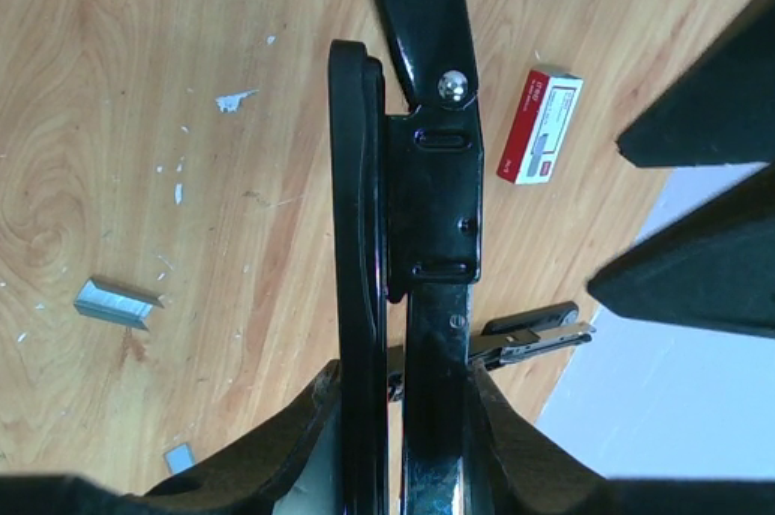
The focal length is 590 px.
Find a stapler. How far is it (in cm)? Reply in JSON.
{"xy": [435, 225], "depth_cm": 12.3}
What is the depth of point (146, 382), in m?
0.271
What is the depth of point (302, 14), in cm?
22.7
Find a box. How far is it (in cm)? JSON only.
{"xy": [540, 125], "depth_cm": 35.5}
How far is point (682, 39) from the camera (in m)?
0.452
